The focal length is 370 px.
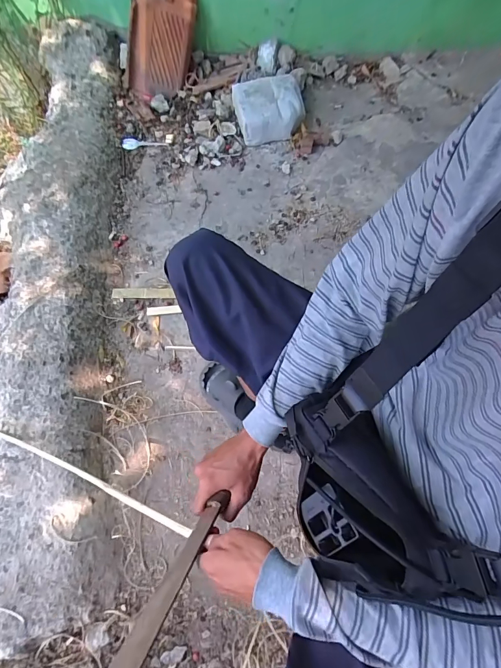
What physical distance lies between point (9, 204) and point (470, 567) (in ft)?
4.533

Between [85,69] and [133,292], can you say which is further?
[85,69]

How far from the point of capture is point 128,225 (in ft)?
3.853

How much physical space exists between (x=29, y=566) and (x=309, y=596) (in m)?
0.658

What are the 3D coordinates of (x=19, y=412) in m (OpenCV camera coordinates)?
(-0.537, 0.181, 0.847)

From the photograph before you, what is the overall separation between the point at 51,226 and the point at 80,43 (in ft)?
2.678

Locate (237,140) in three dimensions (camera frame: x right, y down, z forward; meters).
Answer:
(-0.048, -0.693, 1.305)

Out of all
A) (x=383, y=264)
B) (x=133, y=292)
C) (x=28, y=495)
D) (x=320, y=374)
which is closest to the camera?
(x=383, y=264)

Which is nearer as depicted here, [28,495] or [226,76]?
[28,495]

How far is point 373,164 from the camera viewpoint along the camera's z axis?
1.257 metres

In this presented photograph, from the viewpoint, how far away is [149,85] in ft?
4.693

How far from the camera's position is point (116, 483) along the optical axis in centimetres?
86.0

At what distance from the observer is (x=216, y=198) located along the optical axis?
1.235m

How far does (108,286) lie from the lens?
3.535ft

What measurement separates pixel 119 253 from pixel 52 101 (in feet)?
2.363

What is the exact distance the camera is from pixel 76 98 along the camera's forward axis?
1.290 meters

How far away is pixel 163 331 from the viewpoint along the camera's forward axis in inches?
39.95

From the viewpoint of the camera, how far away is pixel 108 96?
1337 millimetres

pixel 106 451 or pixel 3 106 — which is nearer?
pixel 106 451

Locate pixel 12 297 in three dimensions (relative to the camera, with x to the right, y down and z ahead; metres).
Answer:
(-0.645, -0.099, 0.990)

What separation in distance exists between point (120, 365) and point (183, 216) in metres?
0.525

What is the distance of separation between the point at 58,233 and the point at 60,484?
686 millimetres

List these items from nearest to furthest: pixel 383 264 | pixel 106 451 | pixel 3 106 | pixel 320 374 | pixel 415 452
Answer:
1. pixel 383 264
2. pixel 415 452
3. pixel 320 374
4. pixel 106 451
5. pixel 3 106
